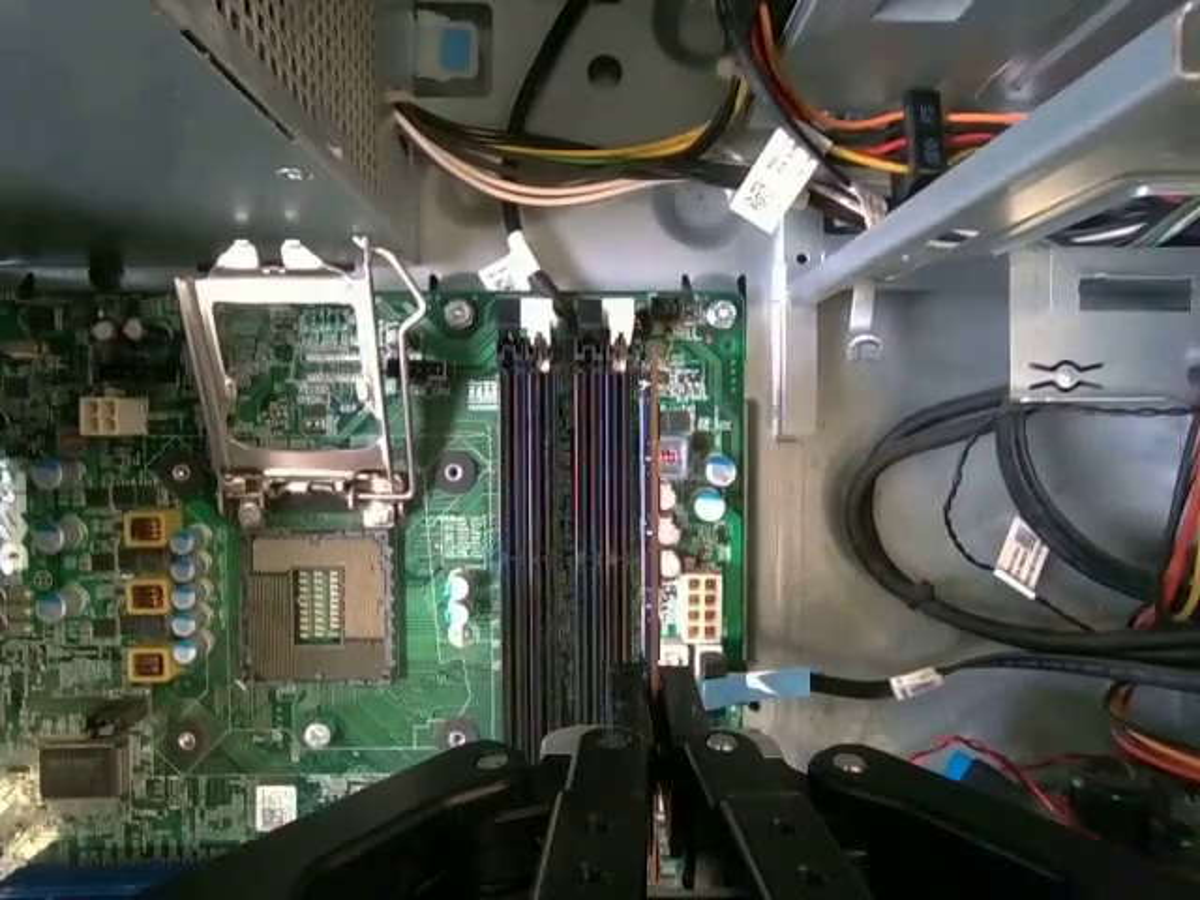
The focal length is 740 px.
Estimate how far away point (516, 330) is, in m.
0.189
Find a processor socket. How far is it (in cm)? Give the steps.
Location: (321, 600)
Edges: (244, 607), (390, 607)
Size in pixels = 390 - 244 = 146 px
Actual size ≈ 4.0 cm
Depth = focal length * actual size / size in pixels = 740 * 4.0 / 146 = 20.3 cm
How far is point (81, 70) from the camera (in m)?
0.096
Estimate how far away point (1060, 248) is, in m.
0.165
